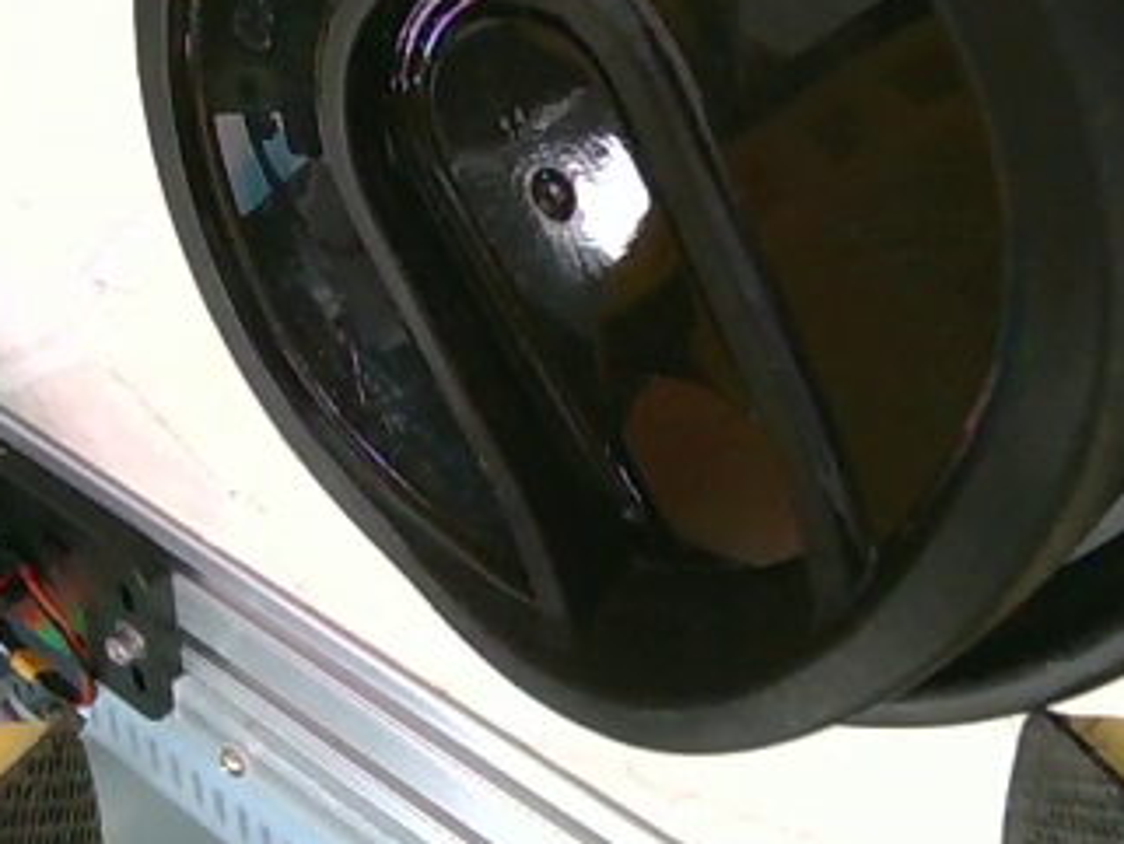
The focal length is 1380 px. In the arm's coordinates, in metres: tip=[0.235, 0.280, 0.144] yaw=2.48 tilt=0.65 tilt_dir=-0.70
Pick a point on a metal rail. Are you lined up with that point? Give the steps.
Metal rail: at (334, 793)
Going straight down, the gripper lands at: (660, 674)
Offset right in the picture ~ -0.188 m
Offset up in the picture ~ -0.237 m
Picture right, in the arm's axes = (cos(yaw), sin(yaw)) = (cos(2.48), sin(2.48)) = (-0.789, 0.614)
Picture up, in the arm's axes = (-sin(yaw), cos(yaw)) = (-0.614, -0.789)
Move = offset right * picture right + offset up * picture up = -0.188 * (-0.789, 0.614) + (-0.237) * (-0.614, -0.789) = (0.294, 0.072) m
New position = tip + move = (0.235, 0.280) + (0.294, 0.072) = (0.529, 0.352) m
Length of the move = sqrt(0.294**2 + 0.072**2) = 0.303 m
Lined up (within 0.02 m)? 0.303 >= 0.02, so no
